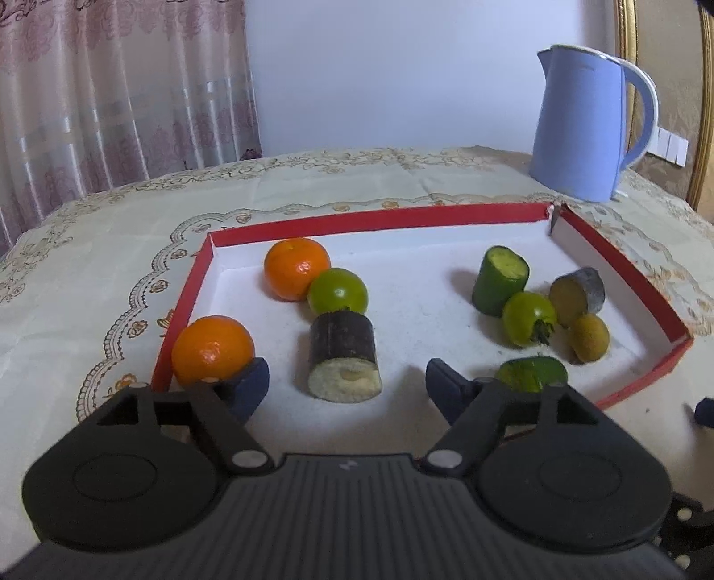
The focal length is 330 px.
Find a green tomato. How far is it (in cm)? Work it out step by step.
Position in the image: (338, 291)
Edge pixels: (307, 291), (367, 290)
Span in the image = √((367 - 307)² + (291 - 290)²) = 60 px
Real span ≈ 3.4 cm
Distance from the camera = focal length × real span / span in the image = 330 × 3.4 / 60 = 18.7 cm
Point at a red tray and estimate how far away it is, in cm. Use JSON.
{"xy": [634, 281], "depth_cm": 18.5}
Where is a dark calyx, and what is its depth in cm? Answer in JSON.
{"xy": [541, 332], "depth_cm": 16.1}
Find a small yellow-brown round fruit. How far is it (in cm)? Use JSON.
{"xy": [589, 337], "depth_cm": 15.5}
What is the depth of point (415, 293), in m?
0.223
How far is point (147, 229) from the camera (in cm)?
33.5
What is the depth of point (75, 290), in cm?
24.3
